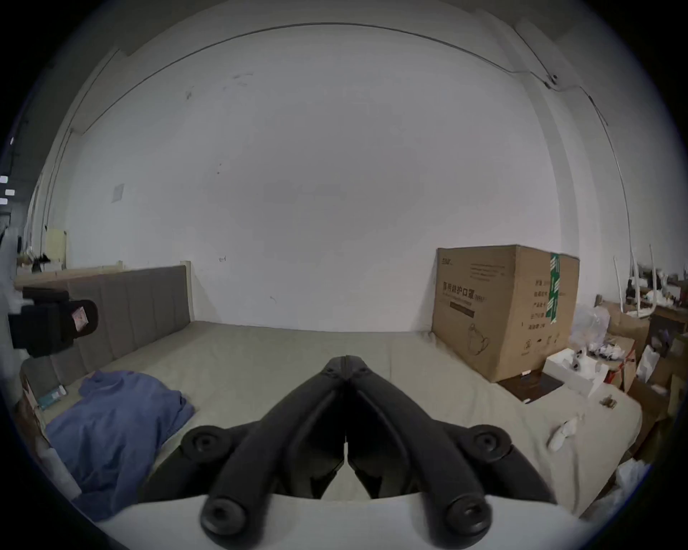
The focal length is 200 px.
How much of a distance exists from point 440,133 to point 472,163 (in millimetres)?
286

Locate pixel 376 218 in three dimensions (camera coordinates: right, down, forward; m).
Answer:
(0.174, -0.307, 1.071)

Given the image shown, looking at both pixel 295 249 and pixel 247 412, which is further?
pixel 295 249

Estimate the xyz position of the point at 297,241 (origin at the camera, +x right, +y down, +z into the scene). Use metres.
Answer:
(-0.251, -0.184, 1.074)

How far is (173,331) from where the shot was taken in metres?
0.85

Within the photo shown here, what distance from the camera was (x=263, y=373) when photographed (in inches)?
24.82

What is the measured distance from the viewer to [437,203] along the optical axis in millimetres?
1062

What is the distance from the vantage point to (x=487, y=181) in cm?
103.8

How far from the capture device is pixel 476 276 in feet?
2.40

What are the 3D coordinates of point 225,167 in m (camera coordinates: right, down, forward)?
(-0.739, -0.671, 1.014)

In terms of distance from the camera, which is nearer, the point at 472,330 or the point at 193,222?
the point at 472,330

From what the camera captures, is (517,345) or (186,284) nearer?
(517,345)

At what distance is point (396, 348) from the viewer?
2.921 feet

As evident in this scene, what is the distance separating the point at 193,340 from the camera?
787 mm

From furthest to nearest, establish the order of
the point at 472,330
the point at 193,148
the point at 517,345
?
the point at 193,148 > the point at 472,330 > the point at 517,345

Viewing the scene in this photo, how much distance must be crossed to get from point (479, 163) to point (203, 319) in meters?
2.08

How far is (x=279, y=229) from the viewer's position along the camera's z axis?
1065 mm

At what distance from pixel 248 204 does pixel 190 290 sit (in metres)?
0.66

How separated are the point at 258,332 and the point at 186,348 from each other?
39.6 cm

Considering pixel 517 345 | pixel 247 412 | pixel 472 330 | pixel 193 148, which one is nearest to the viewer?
pixel 247 412

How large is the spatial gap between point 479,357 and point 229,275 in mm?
1323

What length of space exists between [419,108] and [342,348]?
153.0 centimetres

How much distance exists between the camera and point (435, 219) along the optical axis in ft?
3.52
